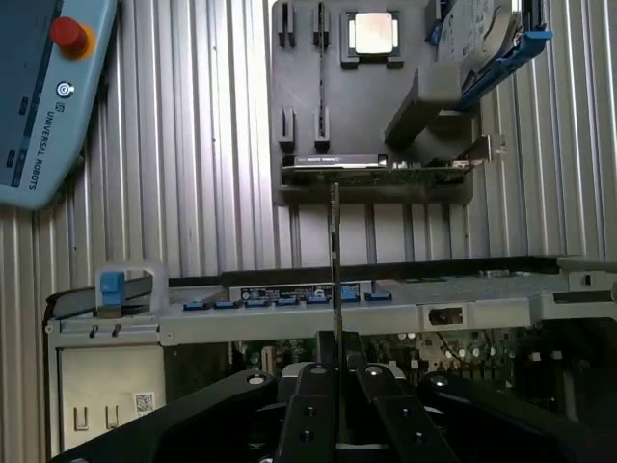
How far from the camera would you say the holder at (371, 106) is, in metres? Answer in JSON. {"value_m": 0.392}
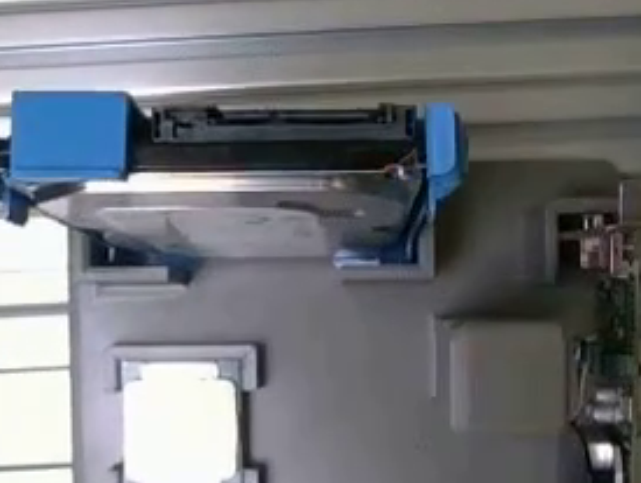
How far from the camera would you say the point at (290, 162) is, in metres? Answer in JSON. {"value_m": 0.213}
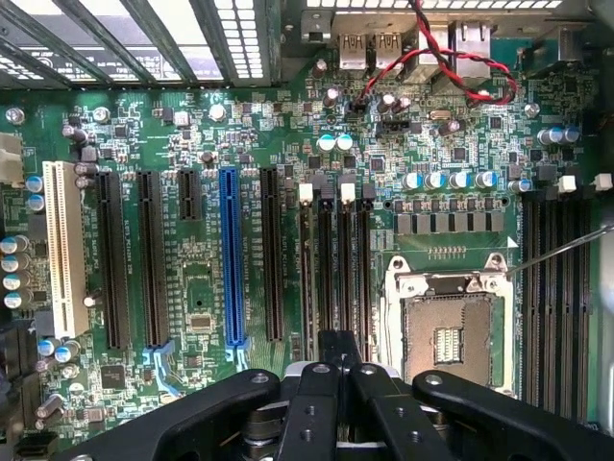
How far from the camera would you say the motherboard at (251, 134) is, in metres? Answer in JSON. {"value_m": 0.199}
